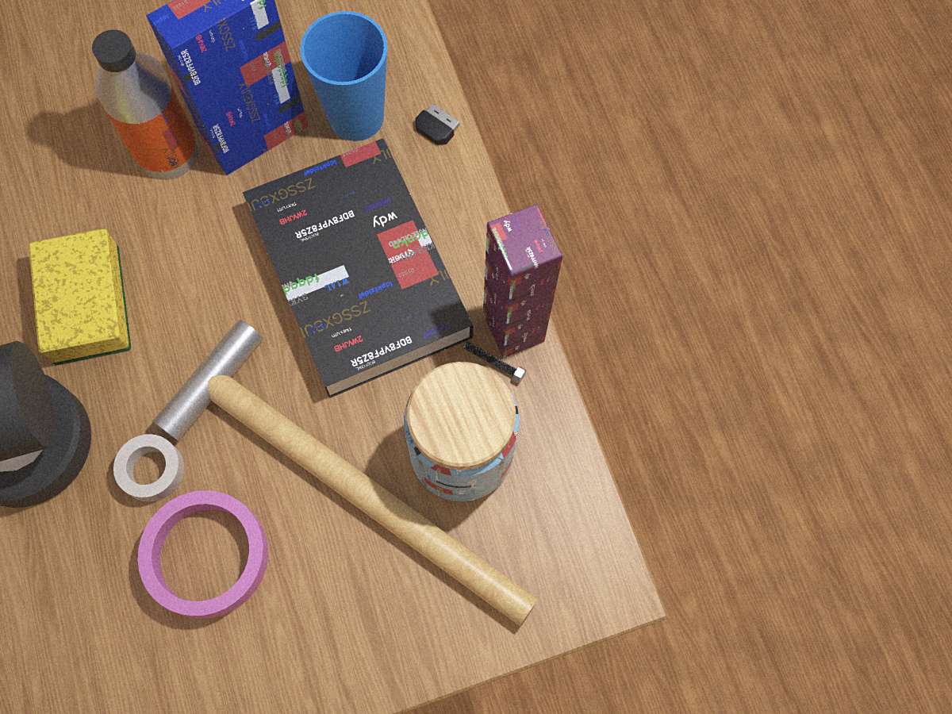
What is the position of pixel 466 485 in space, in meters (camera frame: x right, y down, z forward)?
(-0.008, 0.098, 0.797)

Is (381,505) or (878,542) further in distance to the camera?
(878,542)

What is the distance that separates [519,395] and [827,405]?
3.568 ft

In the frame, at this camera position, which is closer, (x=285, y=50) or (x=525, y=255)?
(x=525, y=255)

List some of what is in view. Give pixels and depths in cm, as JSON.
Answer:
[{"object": "bolt", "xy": [497, 362], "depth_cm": 88.9}, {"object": "box", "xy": [232, 74], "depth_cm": 84.0}]

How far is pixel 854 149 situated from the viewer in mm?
1977

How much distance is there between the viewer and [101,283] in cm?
88.0

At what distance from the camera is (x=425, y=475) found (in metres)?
0.809

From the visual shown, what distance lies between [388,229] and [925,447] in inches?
49.35

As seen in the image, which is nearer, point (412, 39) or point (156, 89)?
point (156, 89)

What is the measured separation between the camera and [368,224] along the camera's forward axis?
2.966 ft

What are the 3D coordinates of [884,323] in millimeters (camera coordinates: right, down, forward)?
(726, -60, 1864)

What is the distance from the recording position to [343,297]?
2.893ft

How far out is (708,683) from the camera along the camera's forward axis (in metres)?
1.663

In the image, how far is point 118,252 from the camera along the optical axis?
0.924 m

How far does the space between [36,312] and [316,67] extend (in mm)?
316

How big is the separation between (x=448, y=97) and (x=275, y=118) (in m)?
0.164

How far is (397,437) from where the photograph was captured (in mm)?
877
